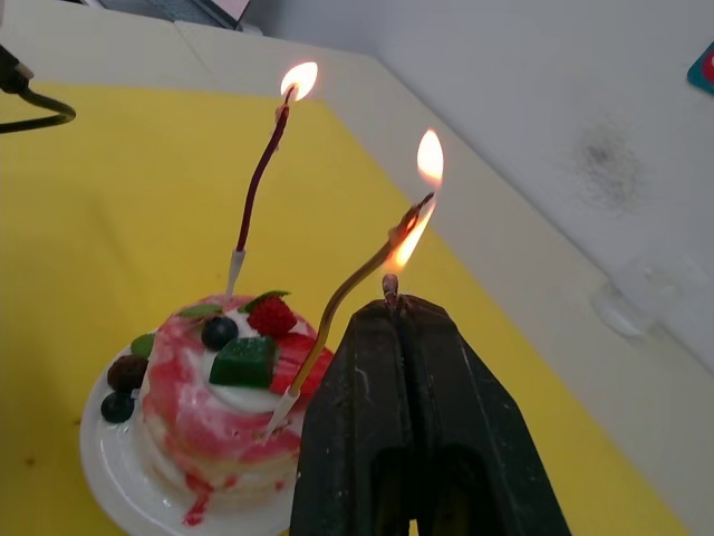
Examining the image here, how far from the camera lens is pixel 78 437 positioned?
0.203 metres

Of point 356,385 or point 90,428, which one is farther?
point 90,428

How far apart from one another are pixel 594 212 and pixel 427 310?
2.125ft

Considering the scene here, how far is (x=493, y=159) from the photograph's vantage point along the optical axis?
0.743 metres

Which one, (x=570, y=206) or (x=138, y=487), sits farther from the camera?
(x=570, y=206)

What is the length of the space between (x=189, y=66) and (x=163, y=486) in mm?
465

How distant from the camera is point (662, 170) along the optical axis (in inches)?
22.06

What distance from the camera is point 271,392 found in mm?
164

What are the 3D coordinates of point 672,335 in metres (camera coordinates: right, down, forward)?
(0.383, 0.077, 0.524)

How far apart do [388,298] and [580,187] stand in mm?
652

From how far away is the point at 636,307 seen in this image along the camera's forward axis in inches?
21.08

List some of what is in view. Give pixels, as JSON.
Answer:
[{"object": "short match", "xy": [389, 284]}]

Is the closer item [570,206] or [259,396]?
[259,396]

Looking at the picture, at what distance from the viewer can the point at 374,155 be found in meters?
0.508

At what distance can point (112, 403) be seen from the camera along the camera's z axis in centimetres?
19.0

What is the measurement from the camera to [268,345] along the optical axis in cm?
16.7

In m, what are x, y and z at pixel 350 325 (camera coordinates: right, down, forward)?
(-0.001, 0.010, 0.078)

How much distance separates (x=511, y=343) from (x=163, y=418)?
12.18 inches
